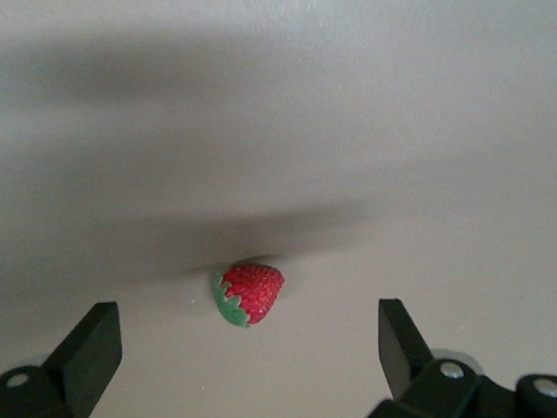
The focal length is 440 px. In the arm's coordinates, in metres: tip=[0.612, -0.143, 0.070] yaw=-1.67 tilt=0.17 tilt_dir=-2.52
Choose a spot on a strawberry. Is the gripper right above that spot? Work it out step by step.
Strawberry: pixel (245, 294)
Spot straight below the gripper: (241, 225)
Offset right in the image ≈ 0.000 m
Offset up in the image ≈ -0.031 m
Image right, in the arm's axes = (cos(yaw), sin(yaw)) = (cos(-1.67), sin(-1.67)) = (-0.099, -0.995)
Image up, in the arm's axes = (-sin(yaw), cos(yaw)) = (0.995, -0.099)
Move = offset right × image right + offset up × image up = 0.000 × (-0.099, -0.995) + (-0.031) × (0.995, -0.099) = (-0.031, 0.003) m
Goal = tip + move = (0.612, -0.143) + (-0.031, 0.003) = (0.581, -0.140) m
Length of the move = √((-0.031)² + 0.003²) = 0.031 m
Lined up (within 0.02 m)? 0.031 ≥ 0.02, so no
